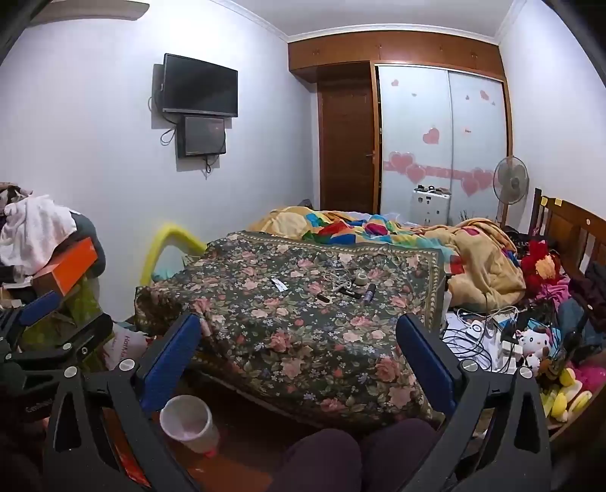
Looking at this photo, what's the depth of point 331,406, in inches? 17.4
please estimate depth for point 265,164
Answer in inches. 85.0
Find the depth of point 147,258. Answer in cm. 121.8
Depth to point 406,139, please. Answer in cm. 195.9
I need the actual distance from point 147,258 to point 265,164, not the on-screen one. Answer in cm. 142.9
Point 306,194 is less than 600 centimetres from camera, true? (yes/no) yes
